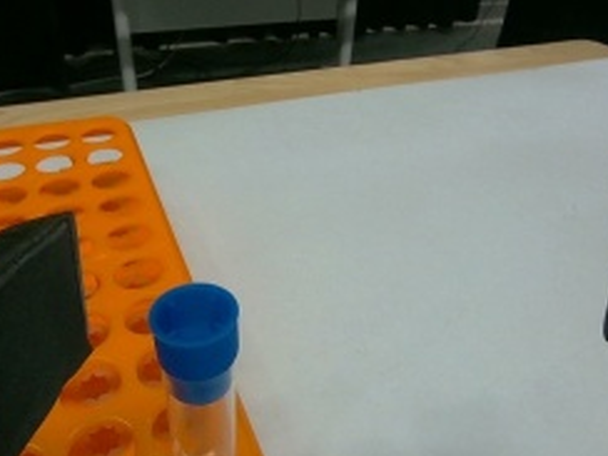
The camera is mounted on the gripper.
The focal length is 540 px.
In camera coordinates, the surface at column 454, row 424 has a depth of 21.5 cm.
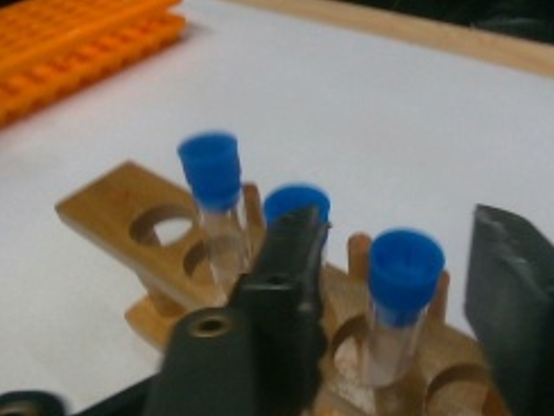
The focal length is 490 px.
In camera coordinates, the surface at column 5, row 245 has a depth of 32.4 cm.
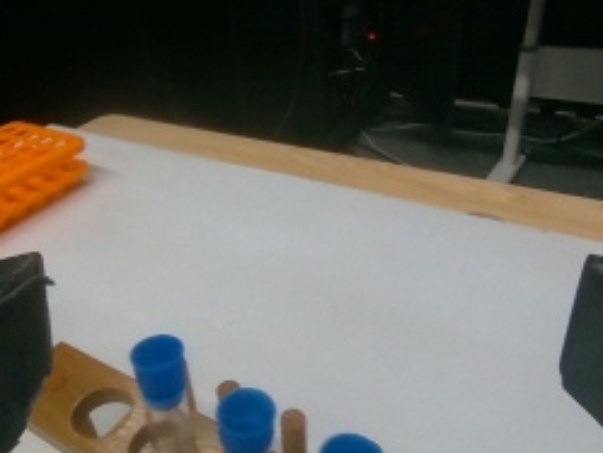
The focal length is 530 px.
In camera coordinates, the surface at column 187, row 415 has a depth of 16.6 cm.
